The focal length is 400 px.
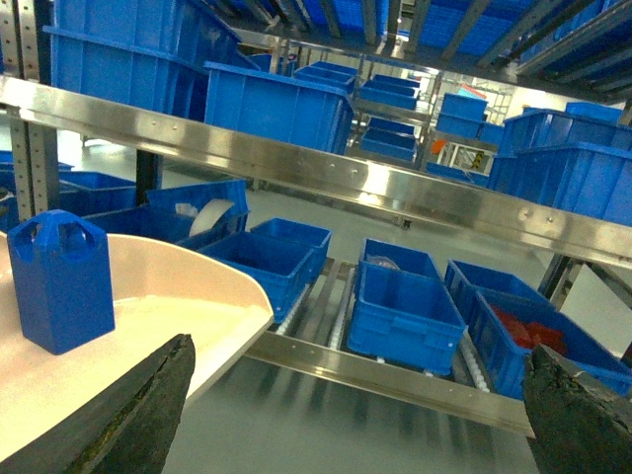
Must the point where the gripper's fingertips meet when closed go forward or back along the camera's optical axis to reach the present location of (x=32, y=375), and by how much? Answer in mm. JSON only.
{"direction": "forward", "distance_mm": 151}

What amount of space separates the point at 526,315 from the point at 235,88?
1327 millimetres

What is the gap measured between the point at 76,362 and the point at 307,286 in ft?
4.464

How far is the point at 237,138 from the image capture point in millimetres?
975

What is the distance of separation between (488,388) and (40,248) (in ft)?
3.984

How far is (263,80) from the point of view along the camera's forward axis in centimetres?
94.3

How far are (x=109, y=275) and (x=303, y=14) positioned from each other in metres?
1.593

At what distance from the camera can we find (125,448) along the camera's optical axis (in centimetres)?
7.1

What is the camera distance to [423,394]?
1134 mm

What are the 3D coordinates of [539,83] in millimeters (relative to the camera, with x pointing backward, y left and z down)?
(-1608, -887, -663)

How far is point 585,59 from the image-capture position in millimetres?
1363

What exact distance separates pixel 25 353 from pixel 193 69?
991 mm

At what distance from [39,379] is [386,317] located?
0.986m

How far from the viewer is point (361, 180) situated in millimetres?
960

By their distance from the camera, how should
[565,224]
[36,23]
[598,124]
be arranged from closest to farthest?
[565,224], [36,23], [598,124]

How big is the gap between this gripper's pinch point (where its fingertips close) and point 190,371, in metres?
0.045

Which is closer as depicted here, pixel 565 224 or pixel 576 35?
pixel 565 224

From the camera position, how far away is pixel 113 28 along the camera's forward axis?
3.223 feet

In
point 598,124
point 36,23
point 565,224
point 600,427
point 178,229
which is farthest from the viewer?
point 178,229

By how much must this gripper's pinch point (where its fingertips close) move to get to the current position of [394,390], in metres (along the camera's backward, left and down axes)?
(-1.041, -0.199, 0.397)

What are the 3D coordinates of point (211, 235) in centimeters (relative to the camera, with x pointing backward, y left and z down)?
(-155.2, 43.4, -3.9)

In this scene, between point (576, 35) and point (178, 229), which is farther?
point (178, 229)

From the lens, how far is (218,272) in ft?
1.130

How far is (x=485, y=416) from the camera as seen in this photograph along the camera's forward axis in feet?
3.679

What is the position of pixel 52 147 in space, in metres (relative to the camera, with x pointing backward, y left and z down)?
(-1.268, 0.868, -0.315)

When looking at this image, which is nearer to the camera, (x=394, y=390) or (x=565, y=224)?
(x=565, y=224)

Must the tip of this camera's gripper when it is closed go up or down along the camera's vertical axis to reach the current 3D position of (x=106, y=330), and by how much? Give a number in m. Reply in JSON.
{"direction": "down", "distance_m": 0.041}
